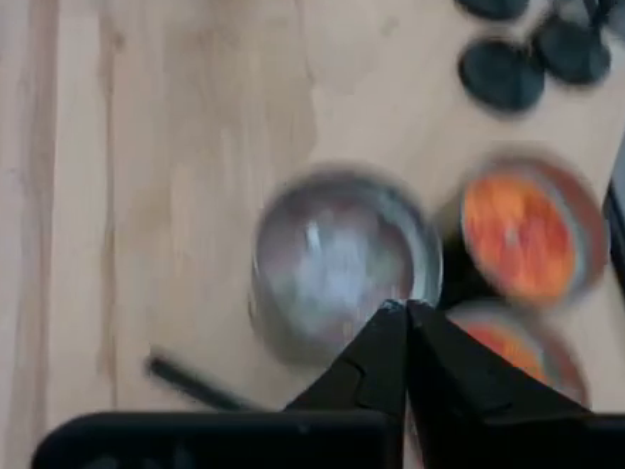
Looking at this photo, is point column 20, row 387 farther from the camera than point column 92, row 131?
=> No.
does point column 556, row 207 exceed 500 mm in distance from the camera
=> No.
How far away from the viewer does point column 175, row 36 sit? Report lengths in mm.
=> 491
